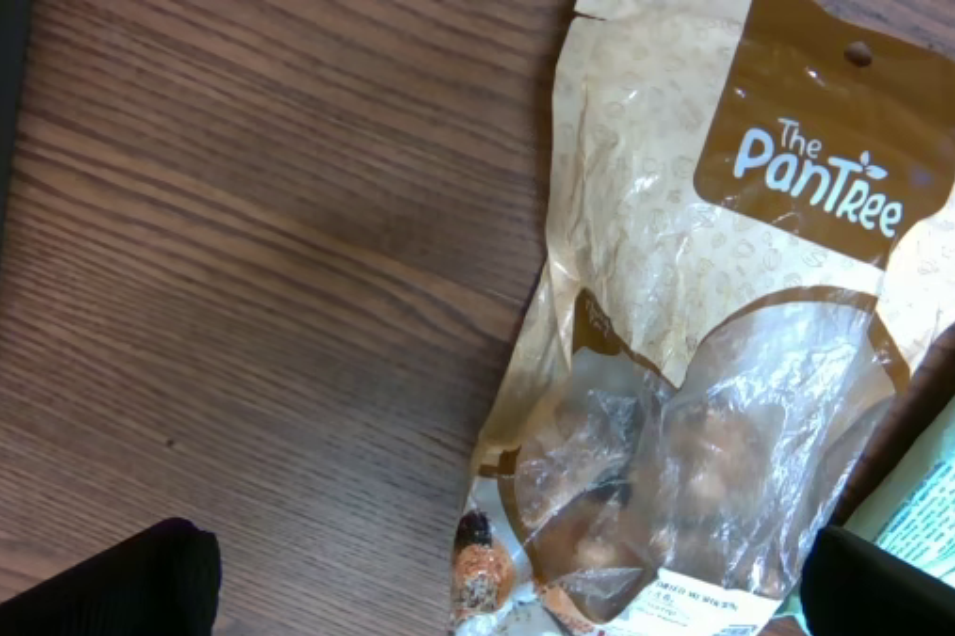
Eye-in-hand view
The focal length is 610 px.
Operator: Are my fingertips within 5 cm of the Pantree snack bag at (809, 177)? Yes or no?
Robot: no
